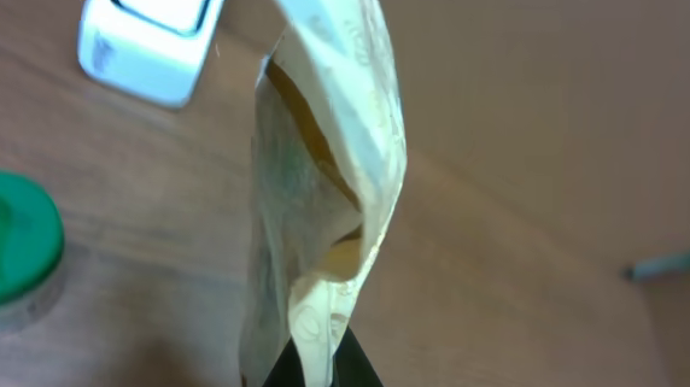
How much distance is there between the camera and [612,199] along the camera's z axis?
1.785ft

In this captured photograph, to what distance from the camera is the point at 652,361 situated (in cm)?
60.1

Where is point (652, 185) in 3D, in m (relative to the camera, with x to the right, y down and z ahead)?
(0.390, -0.011, 0.512)

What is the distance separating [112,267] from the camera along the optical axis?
0.27 meters

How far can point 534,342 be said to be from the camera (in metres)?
0.48

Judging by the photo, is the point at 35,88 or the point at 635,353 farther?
the point at 635,353

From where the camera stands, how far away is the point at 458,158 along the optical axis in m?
0.54

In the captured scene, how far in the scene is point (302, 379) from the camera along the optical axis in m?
0.06

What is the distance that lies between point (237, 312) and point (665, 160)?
1.684 feet

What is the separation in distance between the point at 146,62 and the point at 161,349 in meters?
0.22

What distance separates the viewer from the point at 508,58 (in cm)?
41.3

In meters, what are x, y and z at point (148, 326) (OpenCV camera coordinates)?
(-0.136, 0.092, 0.263)

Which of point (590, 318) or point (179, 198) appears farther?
point (590, 318)

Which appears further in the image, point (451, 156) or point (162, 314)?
point (451, 156)

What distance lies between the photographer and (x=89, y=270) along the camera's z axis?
0.848ft

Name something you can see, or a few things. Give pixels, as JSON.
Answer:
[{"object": "packet", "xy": [329, 187]}]

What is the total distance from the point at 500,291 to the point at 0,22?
0.56m

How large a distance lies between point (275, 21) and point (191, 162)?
191 millimetres
